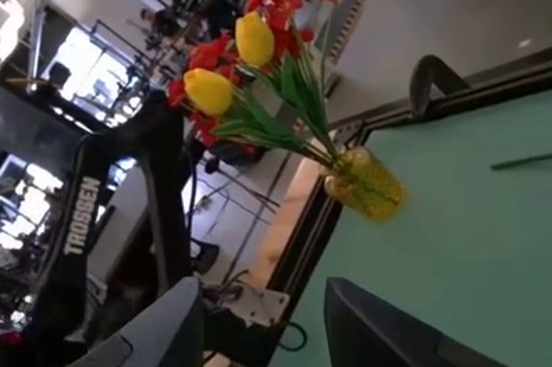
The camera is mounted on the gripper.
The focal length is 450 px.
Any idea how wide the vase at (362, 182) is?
0.066 meters

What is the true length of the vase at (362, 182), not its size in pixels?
0.098 meters

